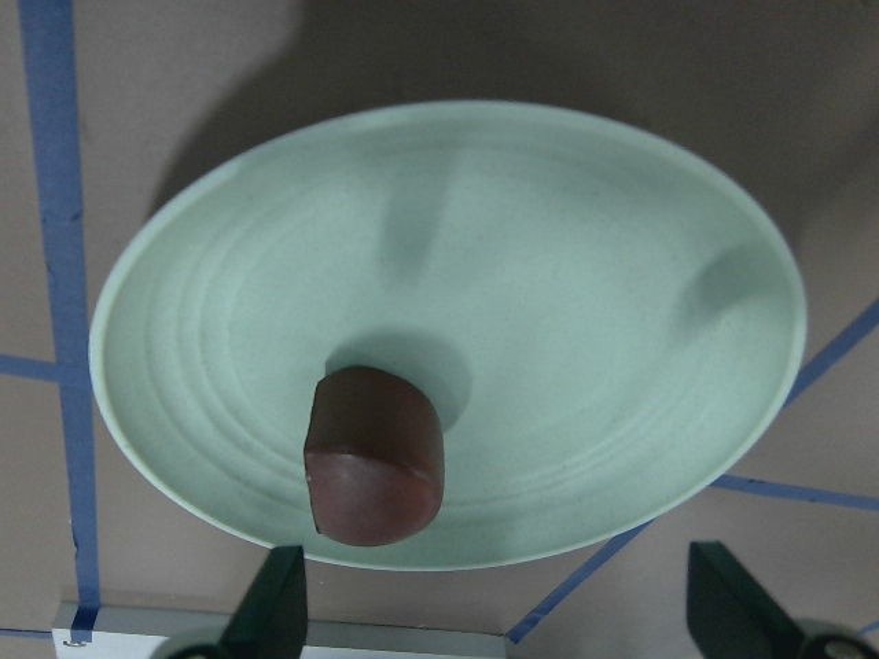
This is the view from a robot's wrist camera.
Shift the hand to face the plate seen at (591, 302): how much over and up or down? Tell me briefly. Go 3.1 cm to the right and 6.3 cm up.
Depth reading at the plate? Tell me briefly. Estimated at 18.8 cm.
